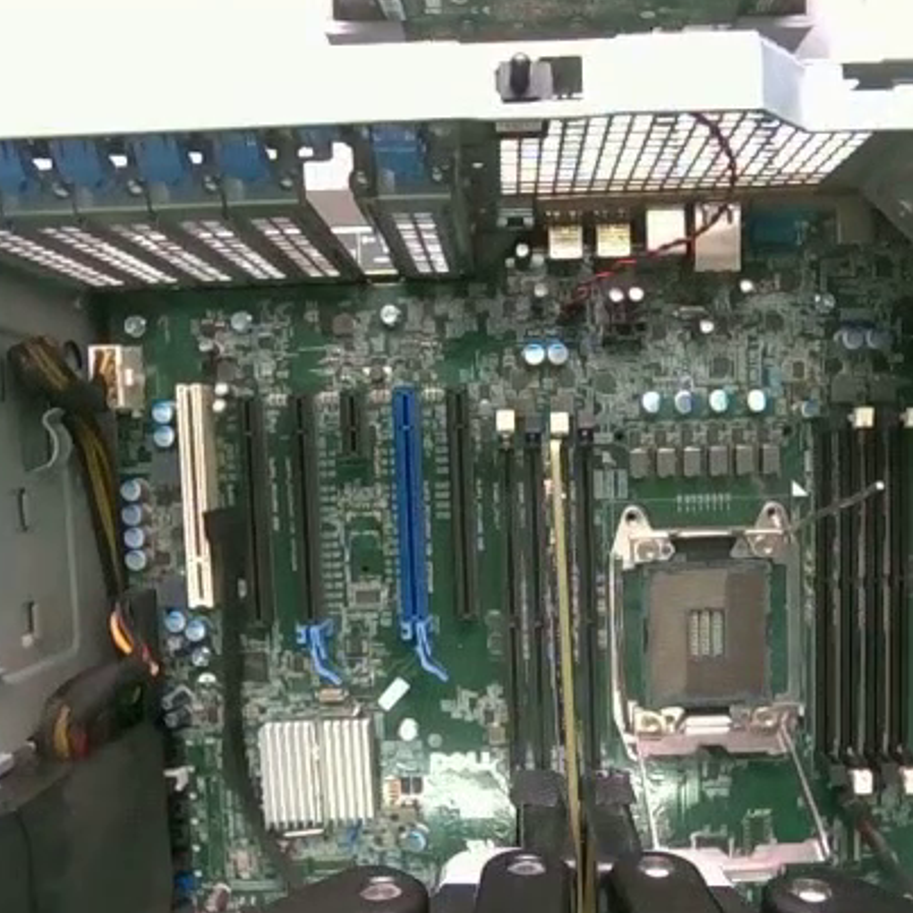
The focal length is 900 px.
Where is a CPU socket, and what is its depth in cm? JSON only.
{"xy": [692, 590], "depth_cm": 35.7}
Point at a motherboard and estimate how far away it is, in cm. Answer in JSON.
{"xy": [712, 630], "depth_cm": 35.9}
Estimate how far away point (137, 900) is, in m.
0.31
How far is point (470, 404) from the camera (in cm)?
35.3
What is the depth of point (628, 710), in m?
0.36
